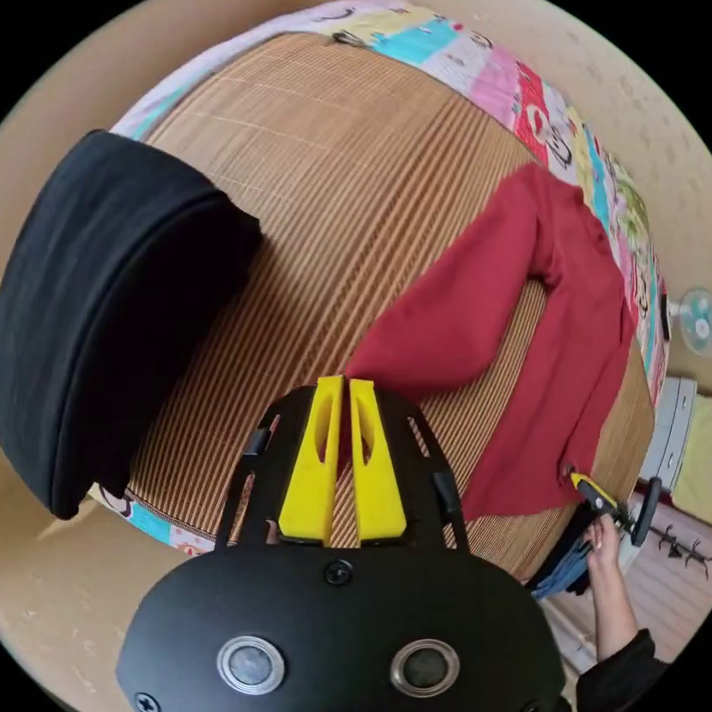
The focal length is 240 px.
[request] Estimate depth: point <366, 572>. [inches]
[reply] Around 1.6 in.
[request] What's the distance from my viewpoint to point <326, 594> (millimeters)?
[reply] Around 35 mm.
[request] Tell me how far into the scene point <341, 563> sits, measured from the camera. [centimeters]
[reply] Around 4.3 cm.
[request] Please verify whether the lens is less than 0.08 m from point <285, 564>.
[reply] Yes.
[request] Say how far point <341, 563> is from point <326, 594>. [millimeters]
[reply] Around 8 mm.
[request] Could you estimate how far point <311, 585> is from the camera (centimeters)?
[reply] Around 3.7 cm.
